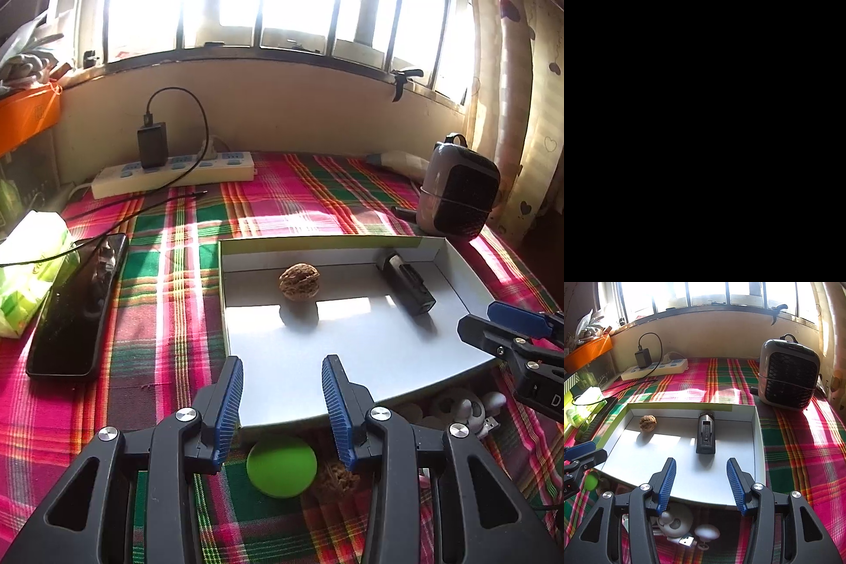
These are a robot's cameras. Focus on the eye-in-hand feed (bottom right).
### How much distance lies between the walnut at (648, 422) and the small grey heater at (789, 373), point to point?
Roughly 25.3 cm in a straight line.

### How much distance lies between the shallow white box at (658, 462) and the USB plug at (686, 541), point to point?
Roughly 11.7 cm in a straight line.

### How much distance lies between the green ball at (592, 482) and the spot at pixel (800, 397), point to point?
Roughly 36.9 cm in a straight line.

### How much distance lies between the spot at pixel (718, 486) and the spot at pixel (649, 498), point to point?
Roughly 10.1 cm in a straight line.

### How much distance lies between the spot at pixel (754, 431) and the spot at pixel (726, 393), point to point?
Roughly 12.4 cm in a straight line.

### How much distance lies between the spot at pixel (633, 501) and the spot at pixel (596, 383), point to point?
Roughly 57.0 cm in a straight line.

